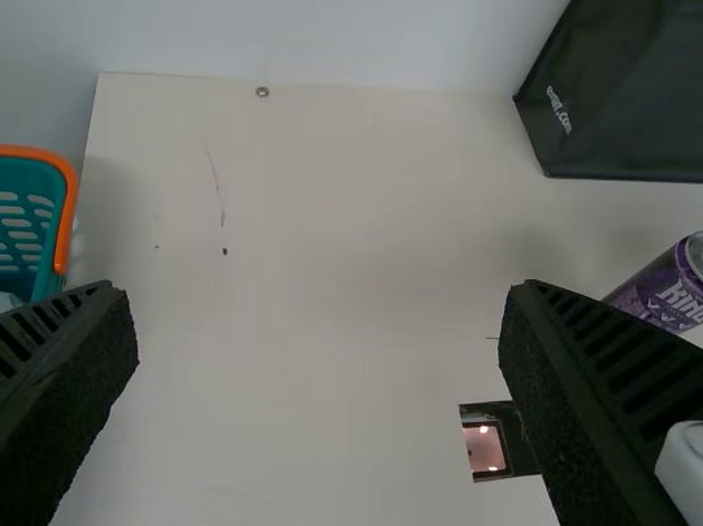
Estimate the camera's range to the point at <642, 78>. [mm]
Around 464 millimetres.
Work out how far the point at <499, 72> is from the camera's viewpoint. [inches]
Around 23.3 inches.
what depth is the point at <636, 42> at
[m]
Around 0.445 metres.
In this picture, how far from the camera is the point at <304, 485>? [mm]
Around 368 millimetres.
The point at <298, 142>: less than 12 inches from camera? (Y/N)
N.
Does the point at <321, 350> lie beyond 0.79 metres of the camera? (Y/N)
N.
